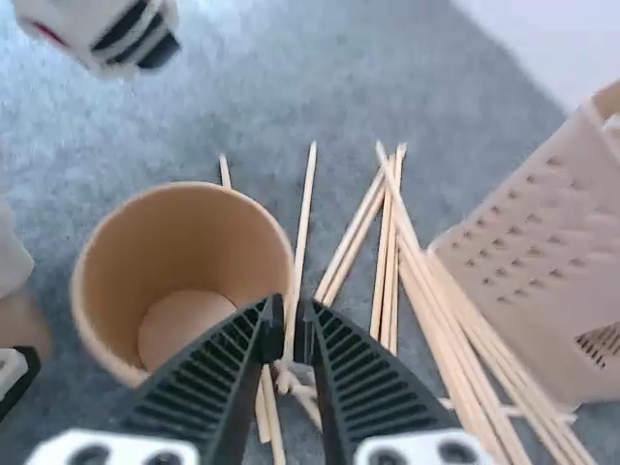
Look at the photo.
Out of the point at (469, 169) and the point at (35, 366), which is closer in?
point at (35, 366)
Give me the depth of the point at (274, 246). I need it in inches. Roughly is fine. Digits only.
7
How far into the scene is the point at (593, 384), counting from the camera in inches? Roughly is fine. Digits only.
10
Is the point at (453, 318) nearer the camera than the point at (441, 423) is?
no
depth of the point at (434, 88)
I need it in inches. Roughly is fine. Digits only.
16
